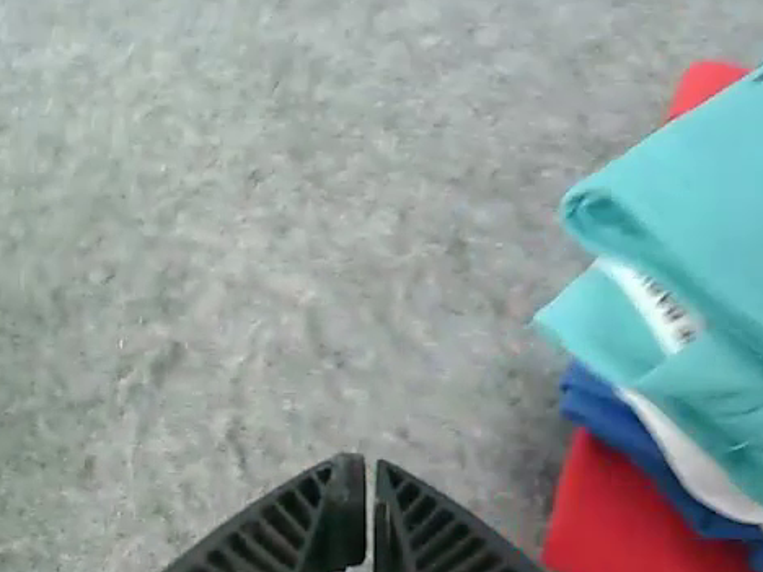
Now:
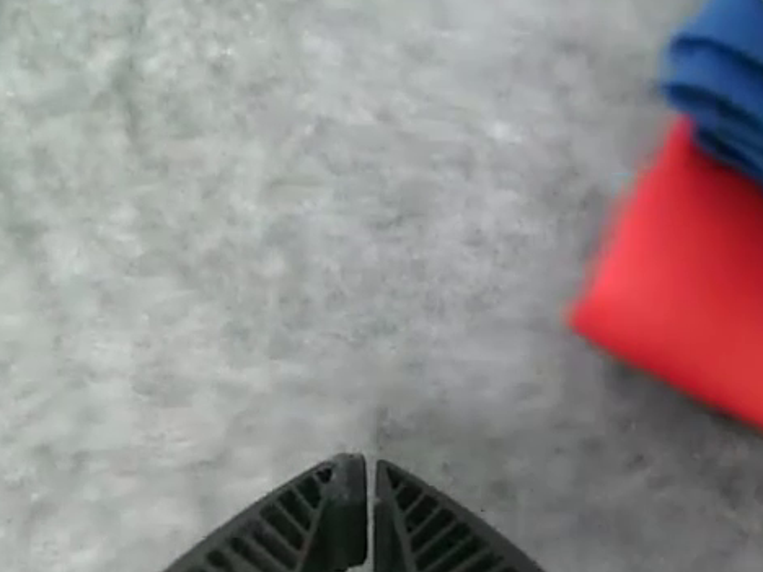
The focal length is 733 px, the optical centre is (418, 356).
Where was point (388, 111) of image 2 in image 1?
[408, 429]
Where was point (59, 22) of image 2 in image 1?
[198, 402]
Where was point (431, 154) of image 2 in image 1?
[438, 453]
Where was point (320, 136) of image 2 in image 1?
[365, 451]
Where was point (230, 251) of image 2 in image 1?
hidden
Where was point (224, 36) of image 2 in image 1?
[300, 397]
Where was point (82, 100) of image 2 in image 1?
[214, 449]
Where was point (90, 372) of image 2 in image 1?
out of view
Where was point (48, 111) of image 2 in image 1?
[193, 459]
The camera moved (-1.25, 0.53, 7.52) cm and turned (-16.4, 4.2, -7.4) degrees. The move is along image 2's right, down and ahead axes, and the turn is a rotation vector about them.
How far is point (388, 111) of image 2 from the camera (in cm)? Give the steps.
In image 1: (408, 429)
Lens distortion: small
Corrected for the turn = (408, 429) rotated by (16.4, -4.2, 7.4) degrees = (358, 212)
Shift in y = 212 - 111 = 101 px
Pixels from centre = 212 - 356 = -144 px
Depth = (focal length * move down - pixels from centre * move ahead) / shift = (733 * 0.53 - (-144) * 7.52) / 101 = (388.49 - (-1082.88)) / 101 = 1471.37 / 101 = 14.6 cm
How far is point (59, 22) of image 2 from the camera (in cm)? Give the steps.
In image 1: (198, 402)
Lens distortion: small
Corrected for the turn = (198, 402) rotated by (16.4, -4.2, 7.4) degrees = (140, 154)
Shift in y = 154 - 22 = 132 px
Pixels from centre = 154 - 356 = -202 px
Depth = (focal length * move down - pixels from centre * move ahead) / shift = (733 * 0.53 - (-202) * 7.52) / 132 = (388.49 - (-1519.04)) / 132 = 1907.53 / 132 = 14.5 cm
